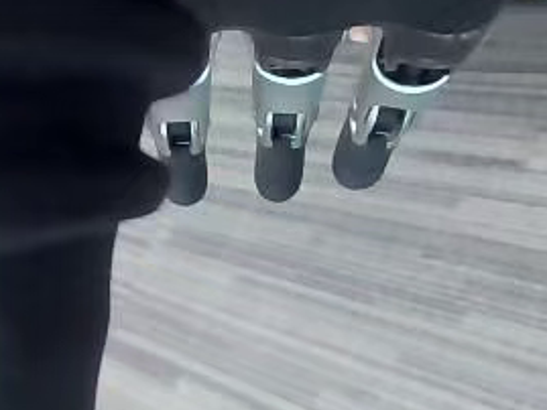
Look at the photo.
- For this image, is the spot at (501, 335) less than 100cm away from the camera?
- Yes.
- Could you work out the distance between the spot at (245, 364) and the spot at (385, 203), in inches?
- Estimated: 10.2in.
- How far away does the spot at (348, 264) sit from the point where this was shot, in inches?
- I'd say 29.4in.
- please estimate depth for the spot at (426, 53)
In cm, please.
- The depth is 12.7cm.
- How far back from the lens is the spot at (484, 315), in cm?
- The spot at (484, 315) sits about 64.8cm away.
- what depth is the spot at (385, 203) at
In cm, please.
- It's roughly 75.5cm from the lens.
